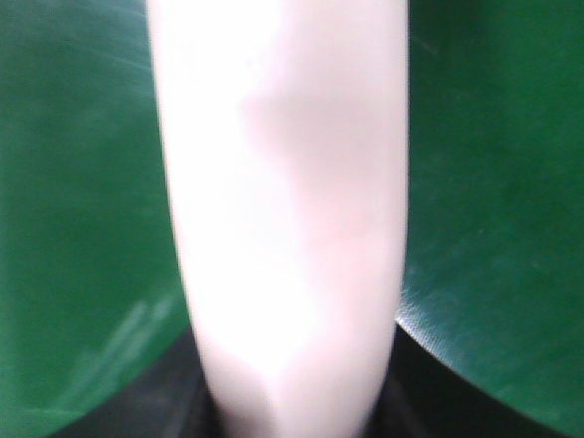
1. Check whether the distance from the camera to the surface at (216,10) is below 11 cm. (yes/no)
yes
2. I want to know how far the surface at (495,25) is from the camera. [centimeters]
14.9 cm
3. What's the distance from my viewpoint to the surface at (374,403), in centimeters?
7.1 cm
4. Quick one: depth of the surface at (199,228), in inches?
3.0 in
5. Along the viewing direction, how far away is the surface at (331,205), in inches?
2.9 in
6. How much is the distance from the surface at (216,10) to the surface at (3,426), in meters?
0.235 m
